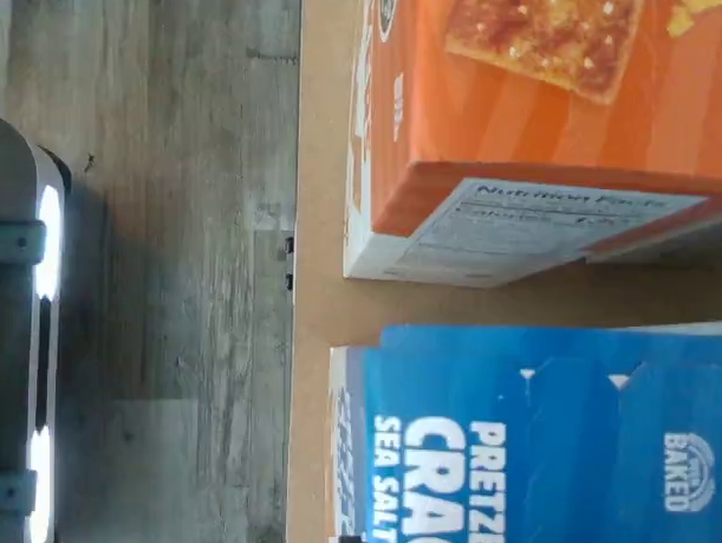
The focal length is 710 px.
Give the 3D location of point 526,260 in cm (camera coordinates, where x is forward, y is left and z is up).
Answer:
(23.4, -5.4, 0.3)

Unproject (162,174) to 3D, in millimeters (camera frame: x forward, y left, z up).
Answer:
(1051, 291, 141)

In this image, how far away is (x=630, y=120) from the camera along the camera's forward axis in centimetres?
13.1

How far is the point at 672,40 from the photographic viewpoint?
0.440ft

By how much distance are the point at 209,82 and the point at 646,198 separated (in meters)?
1.008

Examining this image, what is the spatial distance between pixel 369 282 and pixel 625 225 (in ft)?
0.573

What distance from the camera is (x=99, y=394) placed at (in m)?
1.006

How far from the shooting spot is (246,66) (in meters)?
1.082

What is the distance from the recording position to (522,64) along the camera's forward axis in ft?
0.431

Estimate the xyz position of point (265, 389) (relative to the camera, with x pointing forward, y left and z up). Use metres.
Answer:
(1.029, 0.139, -0.171)

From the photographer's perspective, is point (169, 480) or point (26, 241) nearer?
point (26, 241)

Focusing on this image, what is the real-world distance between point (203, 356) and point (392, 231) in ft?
2.846

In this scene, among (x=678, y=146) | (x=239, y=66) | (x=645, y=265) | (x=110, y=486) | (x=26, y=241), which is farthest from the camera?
(x=239, y=66)

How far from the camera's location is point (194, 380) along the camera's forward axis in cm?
102.1

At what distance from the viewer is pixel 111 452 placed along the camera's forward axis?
999 millimetres

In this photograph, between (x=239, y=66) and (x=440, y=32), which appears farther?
(x=239, y=66)

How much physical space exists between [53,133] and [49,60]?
108 mm

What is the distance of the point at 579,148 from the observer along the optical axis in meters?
0.130

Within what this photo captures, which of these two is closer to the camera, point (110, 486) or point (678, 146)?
point (678, 146)

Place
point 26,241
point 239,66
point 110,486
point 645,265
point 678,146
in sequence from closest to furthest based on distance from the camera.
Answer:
1. point 678,146
2. point 645,265
3. point 26,241
4. point 110,486
5. point 239,66

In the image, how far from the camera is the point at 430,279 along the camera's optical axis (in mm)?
312

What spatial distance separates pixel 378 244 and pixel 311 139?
132 millimetres

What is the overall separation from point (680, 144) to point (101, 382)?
990 mm
